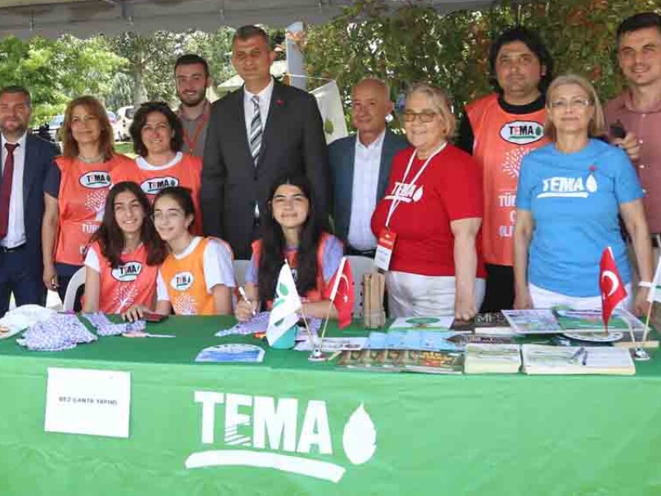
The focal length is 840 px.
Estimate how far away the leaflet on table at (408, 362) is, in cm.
235.5
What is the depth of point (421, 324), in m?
2.76
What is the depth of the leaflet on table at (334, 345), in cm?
254.9
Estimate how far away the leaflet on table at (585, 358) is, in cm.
223.6
